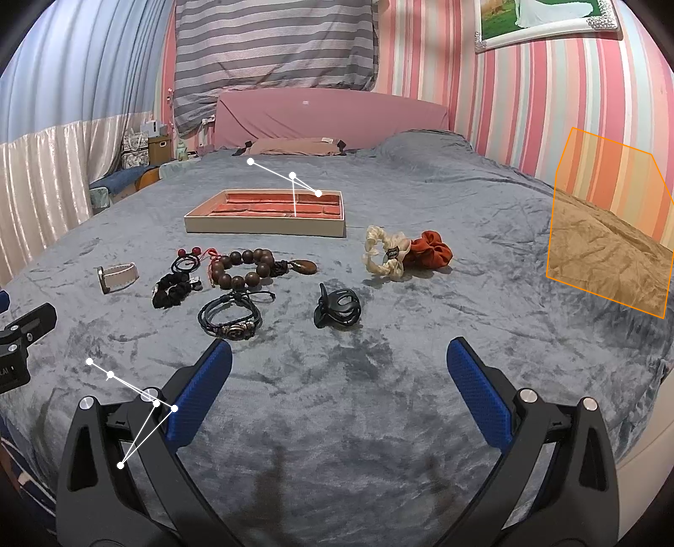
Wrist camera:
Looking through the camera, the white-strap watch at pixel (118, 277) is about 29.2 centimeters away.
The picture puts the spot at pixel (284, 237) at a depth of 48.0 centimeters.
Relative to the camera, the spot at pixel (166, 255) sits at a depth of 39.1 centimeters.
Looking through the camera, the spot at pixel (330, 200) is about 69.3 centimeters away.
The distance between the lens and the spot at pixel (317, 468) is 14.7 centimeters.
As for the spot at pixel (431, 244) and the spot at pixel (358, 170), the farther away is the spot at pixel (358, 170).
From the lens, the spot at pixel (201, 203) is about 67.0 centimeters away.
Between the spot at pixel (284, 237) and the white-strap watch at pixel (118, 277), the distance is 30.9 centimeters.
